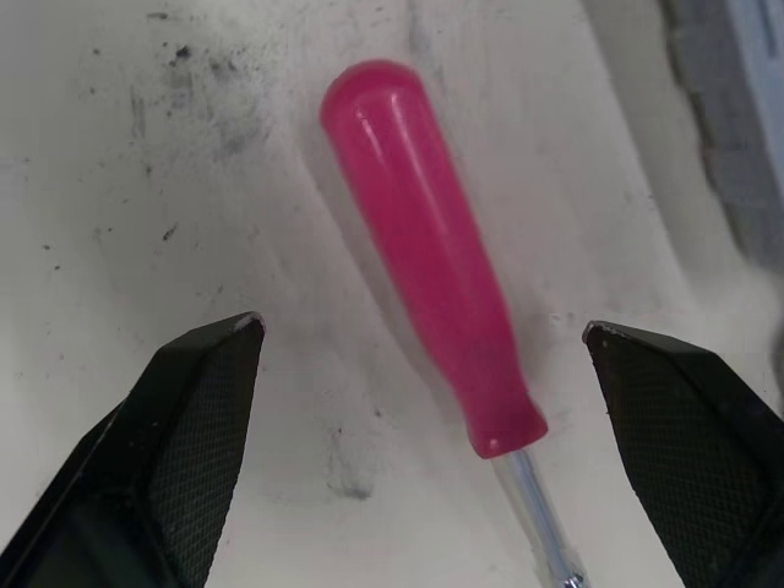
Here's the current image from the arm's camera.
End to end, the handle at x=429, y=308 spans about 0.083 metres.
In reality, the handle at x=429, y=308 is 0.018 metres wide.
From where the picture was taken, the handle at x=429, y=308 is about 0.093 metres away.
